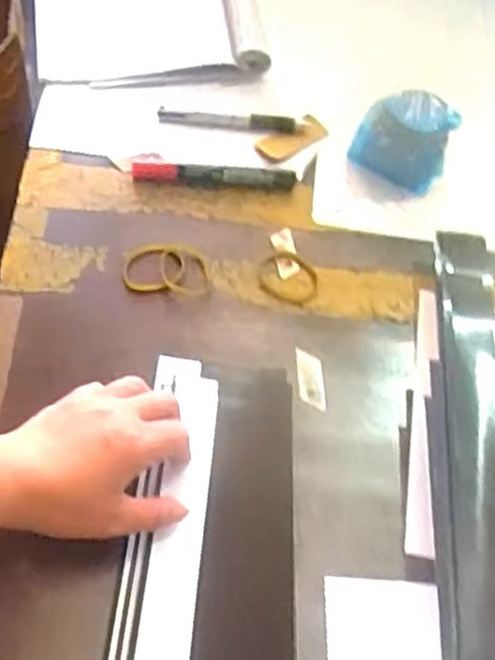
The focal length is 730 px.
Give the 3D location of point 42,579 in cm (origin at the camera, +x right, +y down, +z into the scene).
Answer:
(-13.4, 16.4, 45.1)

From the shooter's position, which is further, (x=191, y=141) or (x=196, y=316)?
(x=191, y=141)

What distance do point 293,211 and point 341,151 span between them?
89 millimetres

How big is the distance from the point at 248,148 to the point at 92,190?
151 millimetres

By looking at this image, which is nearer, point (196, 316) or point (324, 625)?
point (324, 625)

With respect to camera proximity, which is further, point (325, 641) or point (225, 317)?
point (225, 317)

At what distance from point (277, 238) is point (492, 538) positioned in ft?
0.921

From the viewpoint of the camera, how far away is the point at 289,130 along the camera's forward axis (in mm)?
699

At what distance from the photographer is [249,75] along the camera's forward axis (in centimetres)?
73.0

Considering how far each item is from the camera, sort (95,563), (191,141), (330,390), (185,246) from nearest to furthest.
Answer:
(95,563) → (330,390) → (185,246) → (191,141)

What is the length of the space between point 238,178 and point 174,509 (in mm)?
312

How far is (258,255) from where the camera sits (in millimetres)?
616

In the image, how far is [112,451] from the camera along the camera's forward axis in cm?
42.5

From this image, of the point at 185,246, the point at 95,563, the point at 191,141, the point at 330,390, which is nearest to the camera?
the point at 95,563

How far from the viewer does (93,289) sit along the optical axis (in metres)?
0.587

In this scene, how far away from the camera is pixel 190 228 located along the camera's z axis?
0.623 metres

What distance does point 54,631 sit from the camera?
44.0 centimetres

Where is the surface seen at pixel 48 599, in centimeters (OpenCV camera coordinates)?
(-12.9, 17.5, 44.7)

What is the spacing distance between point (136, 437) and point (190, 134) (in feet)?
1.162

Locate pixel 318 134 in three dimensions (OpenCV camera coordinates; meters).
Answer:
(0.058, -0.171, 0.699)

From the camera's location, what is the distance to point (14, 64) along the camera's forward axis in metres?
1.146

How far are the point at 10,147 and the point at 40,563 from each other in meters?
0.876

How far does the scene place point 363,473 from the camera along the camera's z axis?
523 mm
